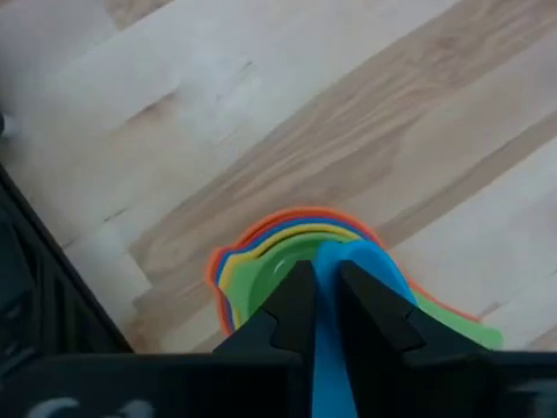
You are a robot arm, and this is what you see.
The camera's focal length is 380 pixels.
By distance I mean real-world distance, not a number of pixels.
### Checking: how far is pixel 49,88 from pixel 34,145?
3.2 cm

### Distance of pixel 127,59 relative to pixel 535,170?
25.3 cm

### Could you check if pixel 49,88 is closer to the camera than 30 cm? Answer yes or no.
yes

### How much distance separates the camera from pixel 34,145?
20.8 cm

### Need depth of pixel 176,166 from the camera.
21.6 cm

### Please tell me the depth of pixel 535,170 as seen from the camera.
23.2 cm

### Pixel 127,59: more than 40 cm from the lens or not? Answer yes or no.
no

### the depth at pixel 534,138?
22.9 cm

